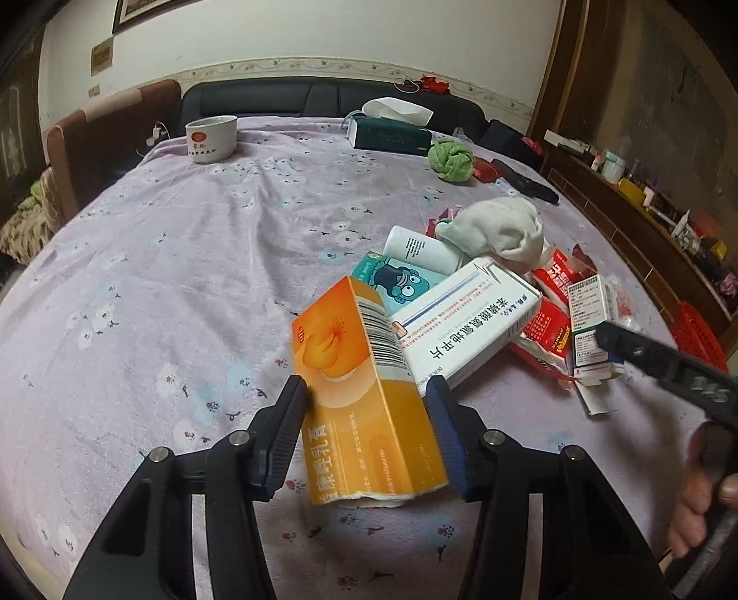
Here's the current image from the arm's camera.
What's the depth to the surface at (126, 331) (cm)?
Roughly 13.9cm

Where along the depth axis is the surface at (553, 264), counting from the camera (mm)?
Roughly 217mm

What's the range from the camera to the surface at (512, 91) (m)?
Roughly 1.282m

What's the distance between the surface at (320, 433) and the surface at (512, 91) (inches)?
Roughly 80.1in

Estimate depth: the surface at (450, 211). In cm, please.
Roughly 25.6cm

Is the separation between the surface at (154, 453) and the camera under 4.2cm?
Nope

